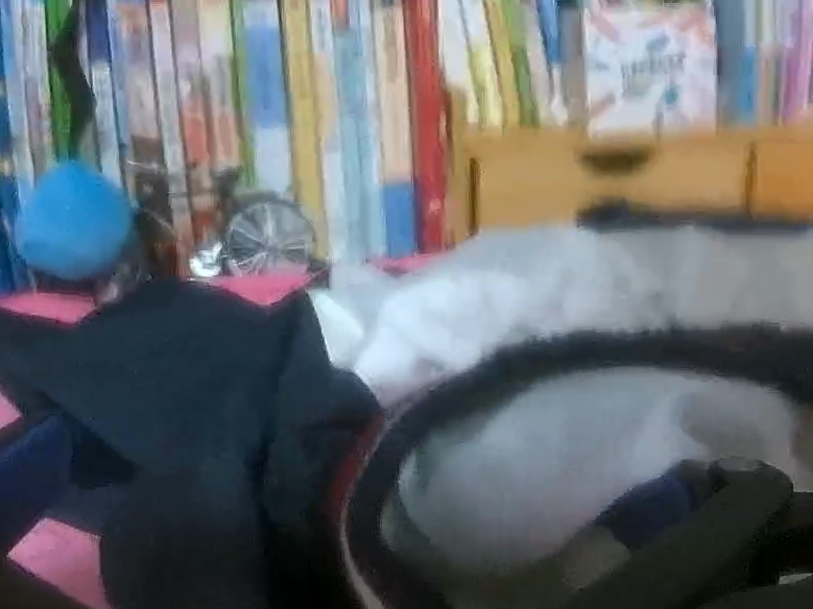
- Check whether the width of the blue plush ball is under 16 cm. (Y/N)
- Y
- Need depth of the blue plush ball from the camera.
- Roughly 46.6 cm.
